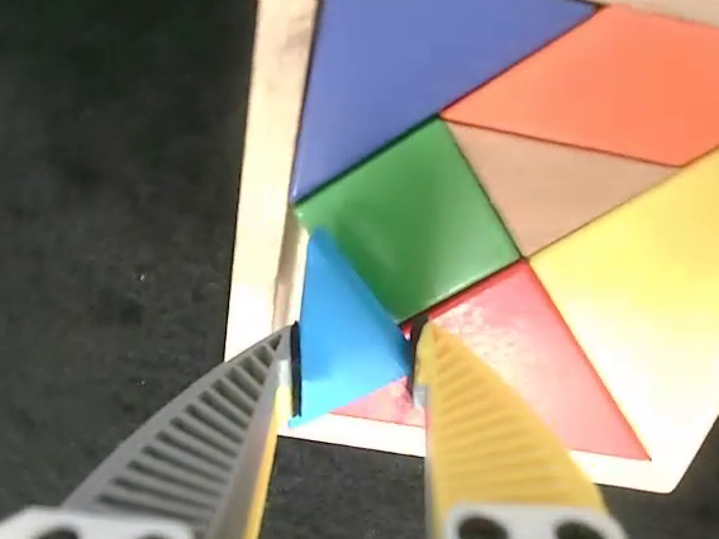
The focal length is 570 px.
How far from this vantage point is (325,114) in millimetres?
113

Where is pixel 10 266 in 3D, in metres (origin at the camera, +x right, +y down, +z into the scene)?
(-0.083, -0.001, 0.135)

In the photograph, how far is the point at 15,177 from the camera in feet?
0.41

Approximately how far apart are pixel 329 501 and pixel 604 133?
4.80 inches

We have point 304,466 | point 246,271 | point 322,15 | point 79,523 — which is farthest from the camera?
point 304,466

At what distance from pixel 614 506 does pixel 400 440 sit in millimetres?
68

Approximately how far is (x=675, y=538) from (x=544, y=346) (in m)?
0.09

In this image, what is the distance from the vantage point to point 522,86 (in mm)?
109

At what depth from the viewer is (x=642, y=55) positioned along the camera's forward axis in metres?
0.11

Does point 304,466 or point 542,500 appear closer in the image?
point 542,500

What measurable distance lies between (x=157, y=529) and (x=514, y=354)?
9.0cm

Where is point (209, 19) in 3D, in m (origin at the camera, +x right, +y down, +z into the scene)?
(-0.029, -0.049, 0.111)

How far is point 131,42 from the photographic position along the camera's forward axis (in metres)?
0.11

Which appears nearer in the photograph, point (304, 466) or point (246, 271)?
point (246, 271)

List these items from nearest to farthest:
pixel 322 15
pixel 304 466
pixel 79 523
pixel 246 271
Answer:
1. pixel 79 523
2. pixel 322 15
3. pixel 246 271
4. pixel 304 466

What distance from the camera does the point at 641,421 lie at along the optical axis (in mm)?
145

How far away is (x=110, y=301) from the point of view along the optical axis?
0.14m

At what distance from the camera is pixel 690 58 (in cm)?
10.8

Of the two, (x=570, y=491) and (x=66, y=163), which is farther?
(x=66, y=163)

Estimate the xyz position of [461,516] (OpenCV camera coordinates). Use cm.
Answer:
(1.3, 3.2, 7.6)

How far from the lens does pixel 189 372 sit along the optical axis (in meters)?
0.15

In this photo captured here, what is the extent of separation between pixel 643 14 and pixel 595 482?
12.0 centimetres

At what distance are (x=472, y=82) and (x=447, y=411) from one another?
0.200ft
